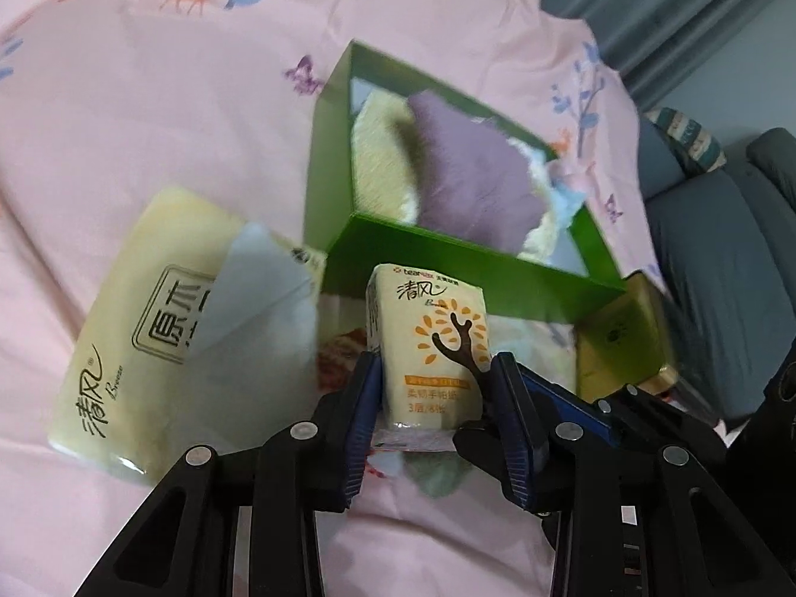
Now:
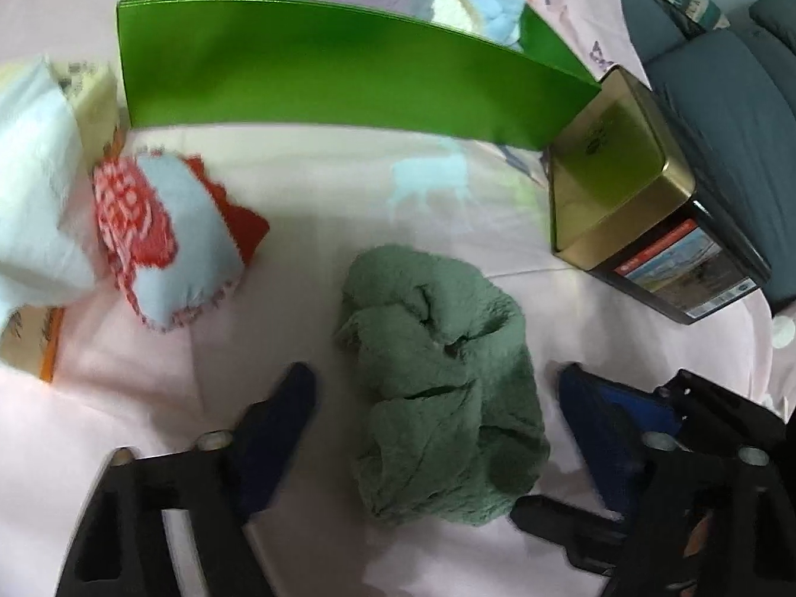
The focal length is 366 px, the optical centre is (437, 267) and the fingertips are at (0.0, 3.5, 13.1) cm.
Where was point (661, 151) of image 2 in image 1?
[662, 356]
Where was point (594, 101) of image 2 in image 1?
[619, 298]
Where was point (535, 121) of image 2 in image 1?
[572, 306]
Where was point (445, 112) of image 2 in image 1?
[520, 301]
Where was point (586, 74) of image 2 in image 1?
[617, 277]
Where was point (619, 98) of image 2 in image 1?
[637, 298]
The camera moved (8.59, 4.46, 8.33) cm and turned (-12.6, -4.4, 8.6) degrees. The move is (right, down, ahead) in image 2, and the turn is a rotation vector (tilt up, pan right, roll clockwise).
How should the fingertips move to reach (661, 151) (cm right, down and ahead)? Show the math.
Match in image 1: (662, 356)
Lens distortion: too large to triangulate
Depth ≈ 14.3 cm
Right of the camera ≈ 10.6 cm
Down from the camera ≈ -5.5 cm
From the fingertips = (right, down, depth) - fingertips = (10.6, -5.5, 14.3) - (0.0, 3.5, 13.1) = (10.6, -9.0, 1.2) cm
Between the fingers? no
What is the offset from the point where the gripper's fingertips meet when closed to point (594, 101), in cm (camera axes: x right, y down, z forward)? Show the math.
Match in image 1: (619, 298)
Lens distortion: too large to triangulate
Depth ≈ 21.3 cm
Right of the camera ≈ 10.6 cm
Down from the camera ≈ -11.3 cm
From the fingertips = (right, down, depth) - fingertips = (10.6, -11.3, 21.3) - (0.0, 3.5, 13.1) = (10.6, -14.8, 8.2) cm
Between the fingers? no
